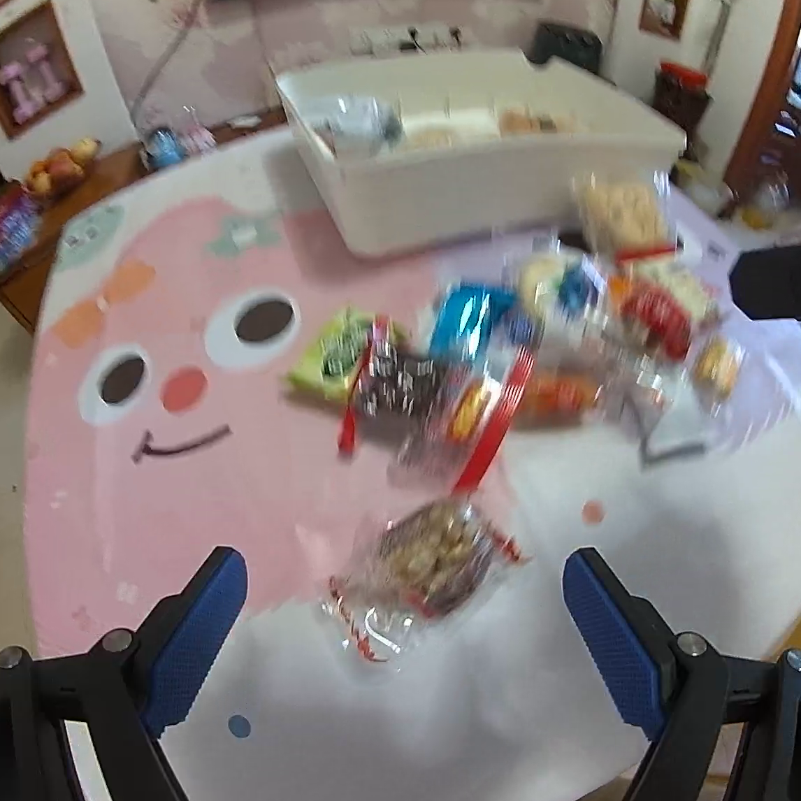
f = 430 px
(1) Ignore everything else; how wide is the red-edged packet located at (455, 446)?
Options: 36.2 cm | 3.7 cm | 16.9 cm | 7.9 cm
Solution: 3.7 cm
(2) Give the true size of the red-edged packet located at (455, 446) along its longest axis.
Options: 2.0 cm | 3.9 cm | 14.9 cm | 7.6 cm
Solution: 7.6 cm
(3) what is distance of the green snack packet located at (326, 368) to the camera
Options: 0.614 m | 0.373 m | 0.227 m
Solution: 0.227 m
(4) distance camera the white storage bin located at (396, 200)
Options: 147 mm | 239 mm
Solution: 239 mm
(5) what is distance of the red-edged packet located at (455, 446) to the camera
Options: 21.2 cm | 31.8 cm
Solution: 21.2 cm
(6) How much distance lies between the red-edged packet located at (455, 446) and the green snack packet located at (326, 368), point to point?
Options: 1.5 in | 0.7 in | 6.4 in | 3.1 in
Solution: 3.1 in
